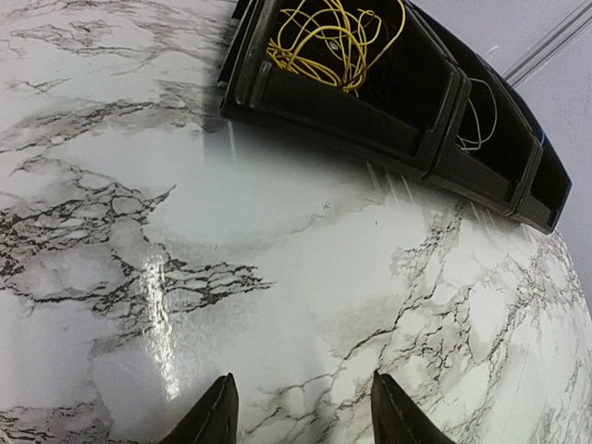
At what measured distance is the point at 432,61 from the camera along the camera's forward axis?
0.162m

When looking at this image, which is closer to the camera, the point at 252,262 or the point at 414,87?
the point at 252,262

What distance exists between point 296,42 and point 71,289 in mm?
219

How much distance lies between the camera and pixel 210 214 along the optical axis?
0.128 m

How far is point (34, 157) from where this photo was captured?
97mm

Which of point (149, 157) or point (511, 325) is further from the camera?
point (511, 325)

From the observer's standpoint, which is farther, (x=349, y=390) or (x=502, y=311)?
(x=502, y=311)

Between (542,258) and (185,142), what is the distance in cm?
40.0

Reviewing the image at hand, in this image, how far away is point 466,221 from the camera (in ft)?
0.763

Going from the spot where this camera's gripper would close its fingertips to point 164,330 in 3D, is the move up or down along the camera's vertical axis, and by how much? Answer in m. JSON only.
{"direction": "up", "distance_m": 0.017}

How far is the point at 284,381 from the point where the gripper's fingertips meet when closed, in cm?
2.0

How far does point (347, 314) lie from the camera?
138 mm

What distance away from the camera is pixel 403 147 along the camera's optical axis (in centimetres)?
15.9

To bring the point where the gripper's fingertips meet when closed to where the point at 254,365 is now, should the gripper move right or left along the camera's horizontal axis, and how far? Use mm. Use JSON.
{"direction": "left", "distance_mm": 19}

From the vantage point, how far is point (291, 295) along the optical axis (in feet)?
0.425

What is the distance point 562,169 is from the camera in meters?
0.264

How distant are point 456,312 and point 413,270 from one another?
44mm

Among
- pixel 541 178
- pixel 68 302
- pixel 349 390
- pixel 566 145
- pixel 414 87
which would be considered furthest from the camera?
pixel 566 145

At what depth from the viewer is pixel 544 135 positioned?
285mm

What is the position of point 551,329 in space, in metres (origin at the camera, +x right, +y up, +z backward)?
(0.267, -0.109, -0.248)

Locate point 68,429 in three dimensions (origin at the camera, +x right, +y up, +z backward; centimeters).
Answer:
(-7.5, -6.5, -6.6)

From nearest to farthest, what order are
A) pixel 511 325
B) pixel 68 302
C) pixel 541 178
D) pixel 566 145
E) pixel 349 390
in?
pixel 68 302 → pixel 349 390 → pixel 511 325 → pixel 541 178 → pixel 566 145

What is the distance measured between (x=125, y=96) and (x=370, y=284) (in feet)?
0.517

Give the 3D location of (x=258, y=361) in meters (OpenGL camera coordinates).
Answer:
(-0.016, -0.050, -0.110)

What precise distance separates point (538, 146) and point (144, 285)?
29.2 cm

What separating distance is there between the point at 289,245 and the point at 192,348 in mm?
62

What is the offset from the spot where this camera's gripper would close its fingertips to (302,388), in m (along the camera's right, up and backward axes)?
(-0.001, -0.010, -0.019)
